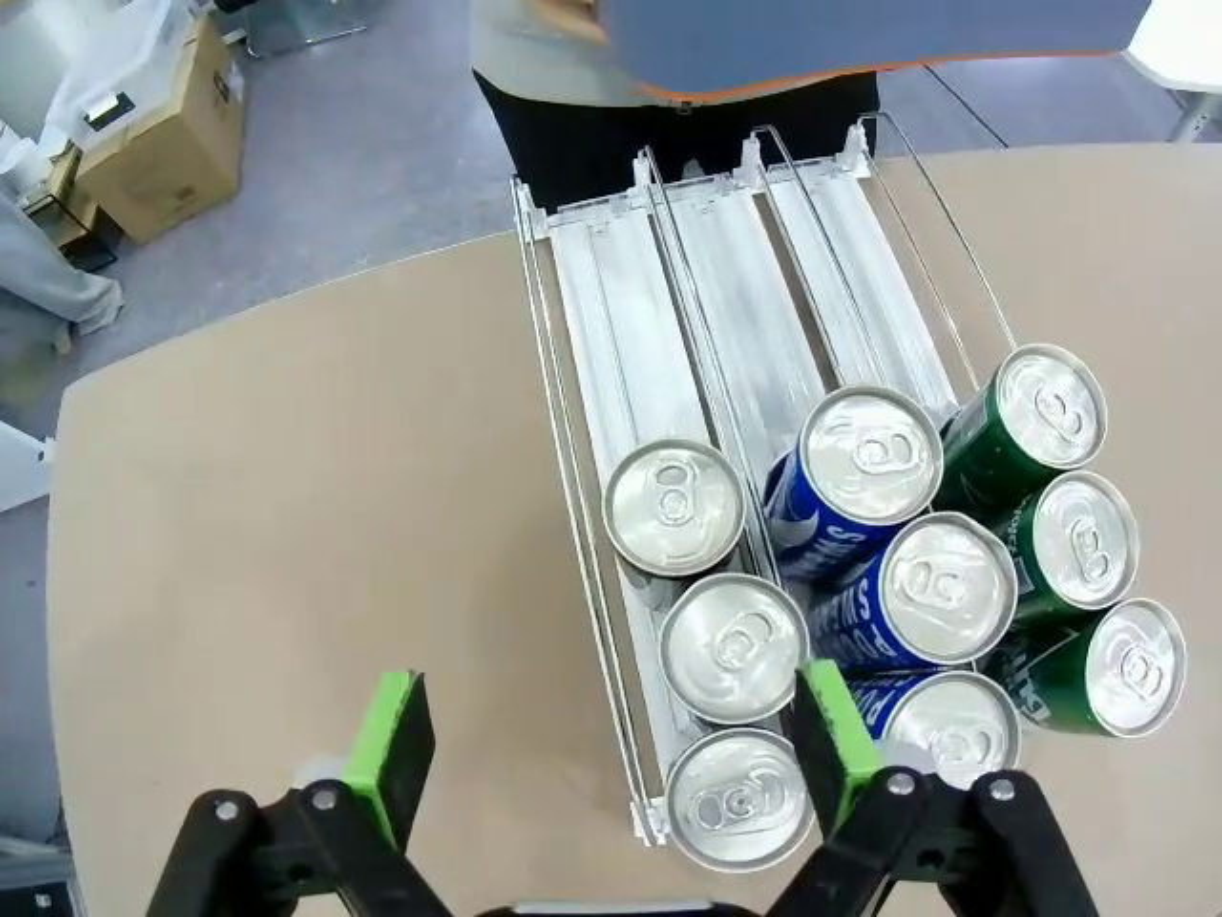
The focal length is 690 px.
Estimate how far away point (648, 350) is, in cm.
39.5
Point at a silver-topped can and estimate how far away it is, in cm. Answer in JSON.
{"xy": [739, 810], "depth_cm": 20.8}
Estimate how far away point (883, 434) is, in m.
0.228
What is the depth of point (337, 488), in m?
0.393
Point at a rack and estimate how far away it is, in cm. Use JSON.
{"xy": [697, 281], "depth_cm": 40.7}
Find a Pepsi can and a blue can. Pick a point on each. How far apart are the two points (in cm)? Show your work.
Pepsi can: at (930, 602), depth ≈ 20.7 cm
Blue can: at (863, 467), depth ≈ 22.5 cm
Difference in the image plane ≈ 4.8 cm
Depth difference = 22.5 - 20.7 = 1.8 cm
Total distance = sqrt(difference in the image plane^2 + depth difference^2) = sqrt(4.8^2 + 1.8^2) = 5.1 cm
